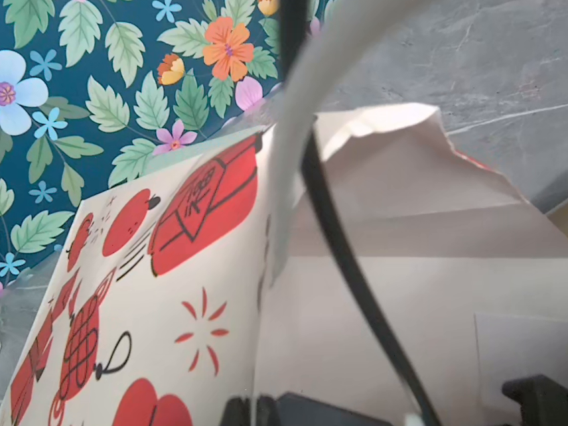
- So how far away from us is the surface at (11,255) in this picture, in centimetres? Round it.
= 55
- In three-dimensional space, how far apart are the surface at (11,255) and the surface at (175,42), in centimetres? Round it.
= 32
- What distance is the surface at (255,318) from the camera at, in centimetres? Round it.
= 11
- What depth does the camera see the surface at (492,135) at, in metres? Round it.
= 0.43
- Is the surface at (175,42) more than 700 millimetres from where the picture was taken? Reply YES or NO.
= NO
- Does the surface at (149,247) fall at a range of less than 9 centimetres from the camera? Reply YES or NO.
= NO
